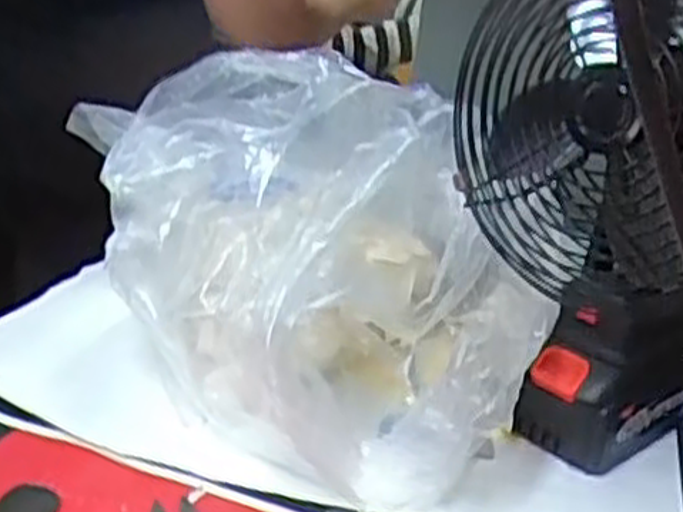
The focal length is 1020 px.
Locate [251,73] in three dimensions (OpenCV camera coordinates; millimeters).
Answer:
(-71, -144, 807)

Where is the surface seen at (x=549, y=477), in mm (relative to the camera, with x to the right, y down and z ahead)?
(120, 127, 584)

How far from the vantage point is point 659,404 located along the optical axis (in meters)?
0.608

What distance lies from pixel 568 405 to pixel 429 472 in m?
0.101

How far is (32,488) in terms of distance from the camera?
0.525m

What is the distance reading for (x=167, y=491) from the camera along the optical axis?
533mm

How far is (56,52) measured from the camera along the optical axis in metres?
0.965

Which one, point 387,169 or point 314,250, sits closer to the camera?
point 314,250

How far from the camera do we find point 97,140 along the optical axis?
0.658m

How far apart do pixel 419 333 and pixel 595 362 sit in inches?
4.32

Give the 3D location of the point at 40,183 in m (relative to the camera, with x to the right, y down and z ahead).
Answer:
(-0.304, -0.074, 1.046)

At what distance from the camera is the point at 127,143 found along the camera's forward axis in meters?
0.622

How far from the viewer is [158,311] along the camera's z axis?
2.007 ft

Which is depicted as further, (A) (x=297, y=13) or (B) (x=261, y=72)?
(A) (x=297, y=13)

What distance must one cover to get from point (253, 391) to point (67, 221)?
600mm

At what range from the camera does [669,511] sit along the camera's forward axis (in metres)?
0.545

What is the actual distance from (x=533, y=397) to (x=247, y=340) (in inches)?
7.02

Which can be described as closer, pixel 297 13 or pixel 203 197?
pixel 203 197

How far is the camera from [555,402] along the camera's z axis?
0.577 m

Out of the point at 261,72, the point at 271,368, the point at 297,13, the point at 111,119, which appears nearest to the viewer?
the point at 271,368

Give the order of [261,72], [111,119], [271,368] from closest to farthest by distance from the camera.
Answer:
[271,368] < [111,119] < [261,72]

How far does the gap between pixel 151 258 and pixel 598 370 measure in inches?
10.49

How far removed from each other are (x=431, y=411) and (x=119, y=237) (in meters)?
0.208
